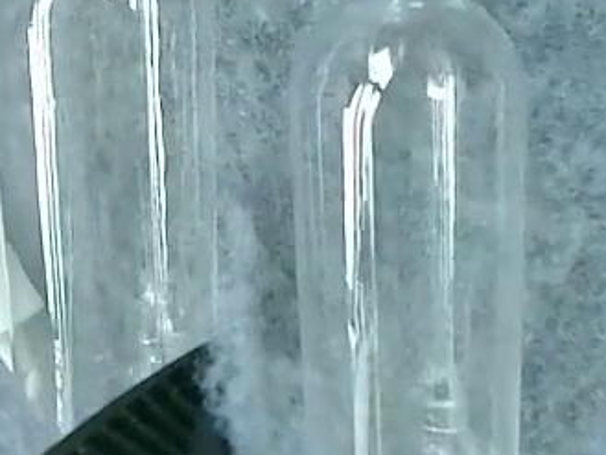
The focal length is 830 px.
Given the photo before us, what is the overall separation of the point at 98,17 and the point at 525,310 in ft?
0.348

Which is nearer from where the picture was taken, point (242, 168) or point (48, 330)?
point (242, 168)

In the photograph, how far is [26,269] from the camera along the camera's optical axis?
190 millimetres

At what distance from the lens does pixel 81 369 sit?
19.6 cm

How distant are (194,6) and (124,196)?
4.4cm

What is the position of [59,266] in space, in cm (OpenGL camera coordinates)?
(-5.5, -0.9, -18.8)

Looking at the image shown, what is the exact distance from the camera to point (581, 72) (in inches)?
6.17

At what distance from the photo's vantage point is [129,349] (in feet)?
0.631

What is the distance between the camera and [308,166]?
17.1 cm

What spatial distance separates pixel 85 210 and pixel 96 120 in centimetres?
2.1

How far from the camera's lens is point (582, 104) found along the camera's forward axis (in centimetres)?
15.9

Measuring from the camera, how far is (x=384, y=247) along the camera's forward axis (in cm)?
17.4

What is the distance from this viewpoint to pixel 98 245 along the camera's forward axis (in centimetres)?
18.5

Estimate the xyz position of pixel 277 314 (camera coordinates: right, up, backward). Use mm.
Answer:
(-6, -19, -183)

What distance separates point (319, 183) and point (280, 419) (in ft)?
0.190

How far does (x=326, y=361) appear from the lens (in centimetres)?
18.5

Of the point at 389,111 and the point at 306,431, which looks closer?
the point at 389,111

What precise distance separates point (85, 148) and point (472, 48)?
0.271 ft

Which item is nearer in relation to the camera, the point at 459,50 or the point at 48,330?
the point at 459,50

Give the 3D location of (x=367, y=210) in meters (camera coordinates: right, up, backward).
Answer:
(0.013, 0.003, -0.172)

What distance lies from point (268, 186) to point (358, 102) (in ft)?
0.085
